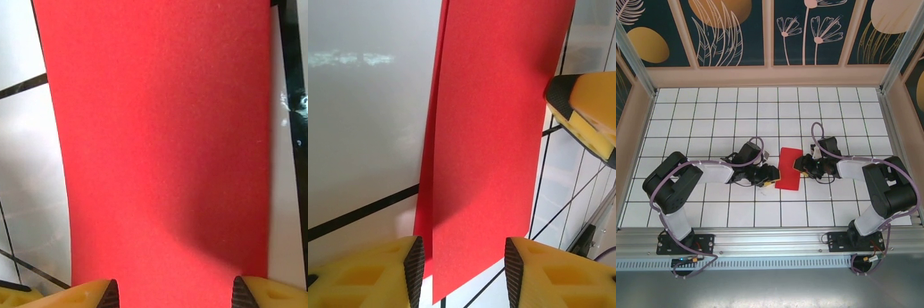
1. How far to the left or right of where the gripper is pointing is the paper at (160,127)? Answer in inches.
0.2 in left.
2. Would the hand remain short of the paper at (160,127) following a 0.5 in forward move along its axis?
Yes.
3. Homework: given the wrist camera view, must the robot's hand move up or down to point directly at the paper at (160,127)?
Up.
